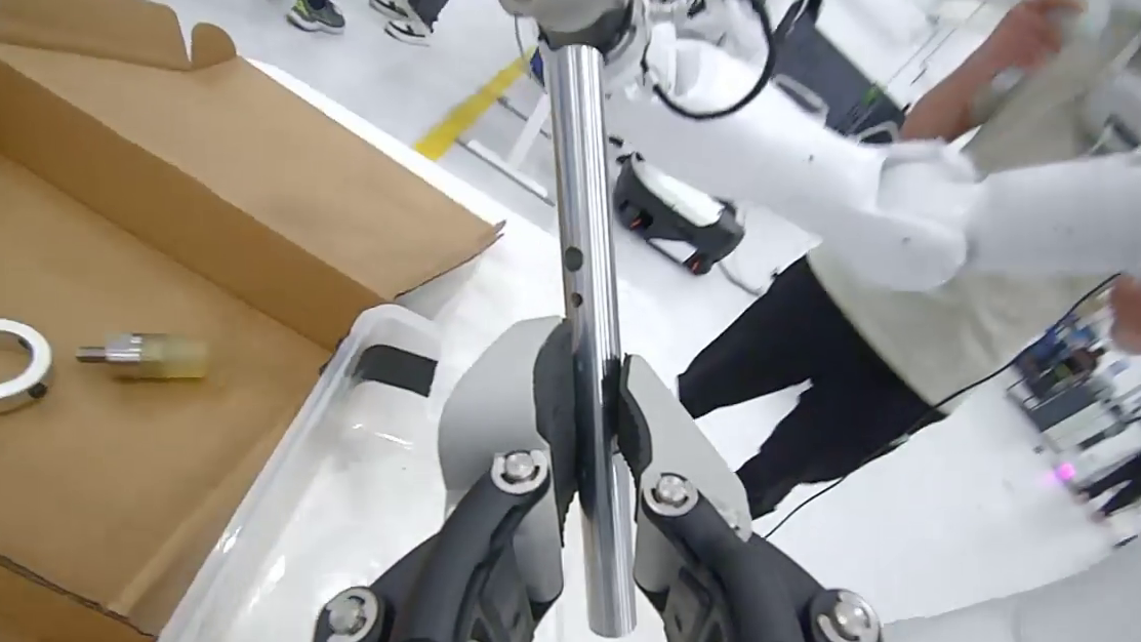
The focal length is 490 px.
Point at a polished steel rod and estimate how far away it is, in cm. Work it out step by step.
Position in the image: (582, 154)
Edges: (571, 46), (615, 636)
Apparent span = √((615 - 571)² + (636 - 46)²) = 592 px
Physical span ≈ 15.3 cm
Depth = focal length · physical span / apparent span = 490 · 15.3 / 592 = 12.7 cm
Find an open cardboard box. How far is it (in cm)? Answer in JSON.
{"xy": [214, 154], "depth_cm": 33.8}
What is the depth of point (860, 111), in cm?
429.0
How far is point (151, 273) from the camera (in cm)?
30.6
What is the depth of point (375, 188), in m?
0.467
